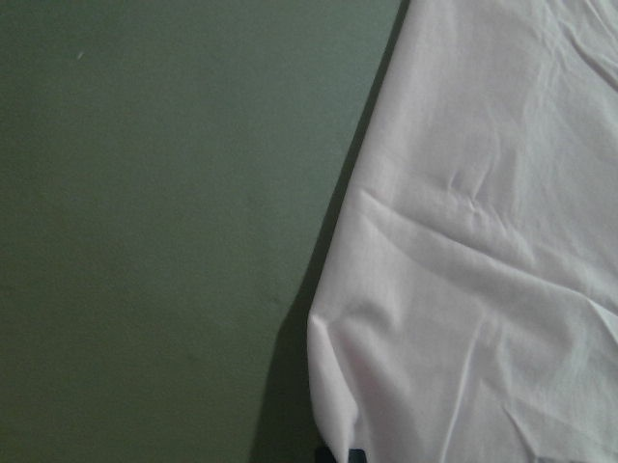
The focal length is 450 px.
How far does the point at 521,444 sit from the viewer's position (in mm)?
186

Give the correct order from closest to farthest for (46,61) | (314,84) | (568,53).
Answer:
(46,61) < (314,84) < (568,53)

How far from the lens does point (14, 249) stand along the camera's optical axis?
143mm

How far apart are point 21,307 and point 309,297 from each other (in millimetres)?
96

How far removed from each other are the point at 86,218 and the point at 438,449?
0.155 m

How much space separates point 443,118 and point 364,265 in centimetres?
7.6

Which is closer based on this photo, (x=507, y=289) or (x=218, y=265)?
(x=218, y=265)

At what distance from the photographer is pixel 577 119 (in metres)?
0.220

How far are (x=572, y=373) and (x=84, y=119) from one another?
0.224m

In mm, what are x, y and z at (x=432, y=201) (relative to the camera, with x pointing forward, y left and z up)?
(189, -52, 14)

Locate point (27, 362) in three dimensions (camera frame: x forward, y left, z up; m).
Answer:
(0.140, 0.089, -0.040)

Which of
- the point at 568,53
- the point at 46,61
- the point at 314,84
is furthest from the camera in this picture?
the point at 568,53

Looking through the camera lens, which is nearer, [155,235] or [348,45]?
[155,235]

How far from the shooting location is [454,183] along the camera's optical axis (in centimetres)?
19.3

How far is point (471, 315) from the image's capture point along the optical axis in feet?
0.614

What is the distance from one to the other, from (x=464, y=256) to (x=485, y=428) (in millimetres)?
70

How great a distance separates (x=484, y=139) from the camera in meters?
0.201

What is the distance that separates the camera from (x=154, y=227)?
0.515ft

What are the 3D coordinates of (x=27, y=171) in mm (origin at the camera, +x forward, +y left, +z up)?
(147, 93, 21)

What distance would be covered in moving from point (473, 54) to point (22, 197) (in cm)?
19.2

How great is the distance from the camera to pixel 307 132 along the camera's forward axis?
178mm

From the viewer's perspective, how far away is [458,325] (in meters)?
0.185
